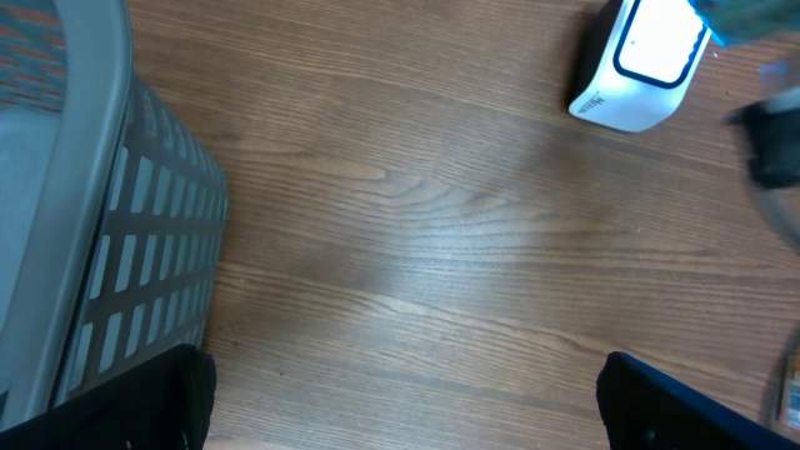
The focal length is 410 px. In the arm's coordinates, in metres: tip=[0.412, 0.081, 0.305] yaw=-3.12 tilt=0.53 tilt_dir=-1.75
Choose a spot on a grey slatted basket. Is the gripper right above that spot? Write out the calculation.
Grey slatted basket: pixel (88, 185)
Spot straight below the gripper: (364, 278)
Offset right in the picture ≈ -0.100 m
Offset up in the picture ≈ 0.048 m
Picture right, in the arm's axes = (cos(yaw), sin(yaw)) = (cos(-3.12), sin(-3.12)) = (-1.000, -0.022)
Picture up, in the arm's axes = (-sin(yaw), cos(yaw)) = (0.022, -1.000)
Move = offset right × picture right + offset up × picture up = -0.100 × (-1.000, -0.022) + 0.048 × (0.022, -1.000) = (0.101, -0.046) m
New position = tip + move = (0.412, 0.081) + (0.101, -0.046) = (0.513, 0.035) m
Distance to move = √(0.101² + (-0.046)²) = 0.111 m
Lined up (within 0.02 m)? 0.111 ≥ 0.02, so no
